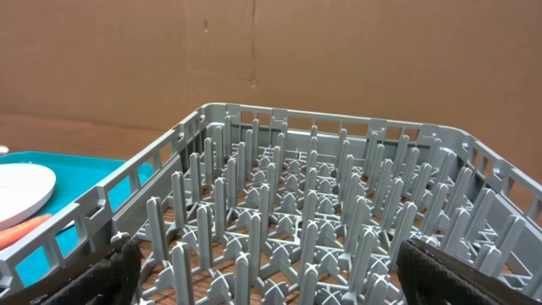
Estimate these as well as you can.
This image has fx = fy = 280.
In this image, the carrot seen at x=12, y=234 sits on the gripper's left.
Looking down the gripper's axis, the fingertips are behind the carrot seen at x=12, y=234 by 171 millimetres.
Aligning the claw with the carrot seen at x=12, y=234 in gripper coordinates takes 296 millimetres to the left and 145 millimetres down.
